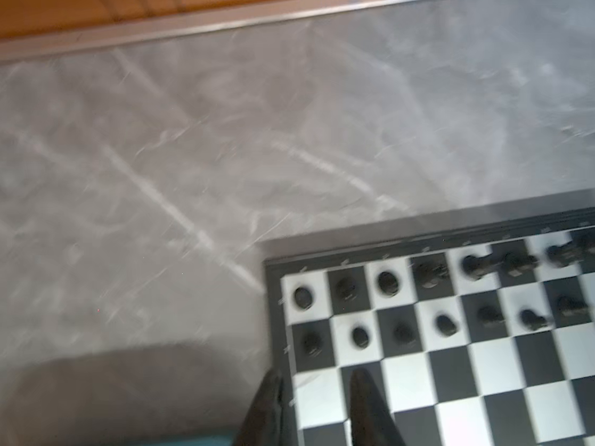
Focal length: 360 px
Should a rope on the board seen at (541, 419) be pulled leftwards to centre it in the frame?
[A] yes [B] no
[A] yes
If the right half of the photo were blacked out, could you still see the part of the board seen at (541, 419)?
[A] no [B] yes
[A] no
